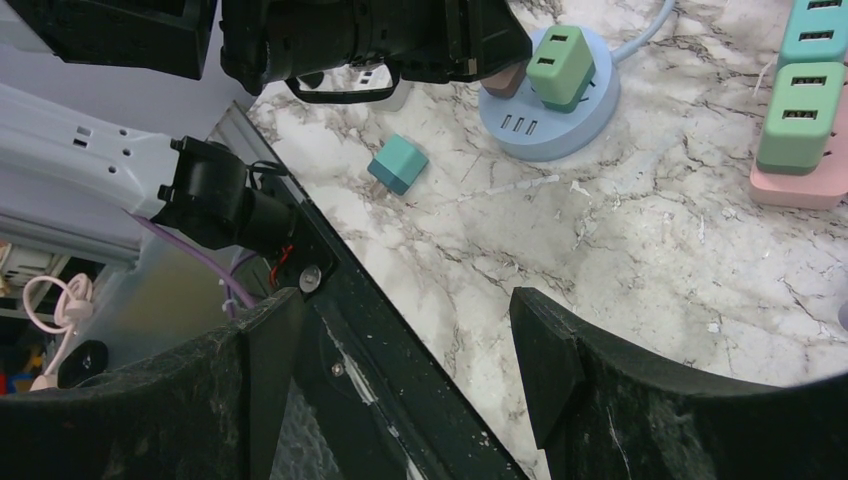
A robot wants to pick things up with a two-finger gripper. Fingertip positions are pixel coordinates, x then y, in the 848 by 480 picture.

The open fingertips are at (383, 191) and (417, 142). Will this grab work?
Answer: Yes

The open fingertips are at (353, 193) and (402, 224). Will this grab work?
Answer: No

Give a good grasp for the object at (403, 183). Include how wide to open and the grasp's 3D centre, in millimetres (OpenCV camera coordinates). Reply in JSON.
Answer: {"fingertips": [[381, 195], [425, 141]], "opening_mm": 68, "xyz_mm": [-24, -73, 425]}

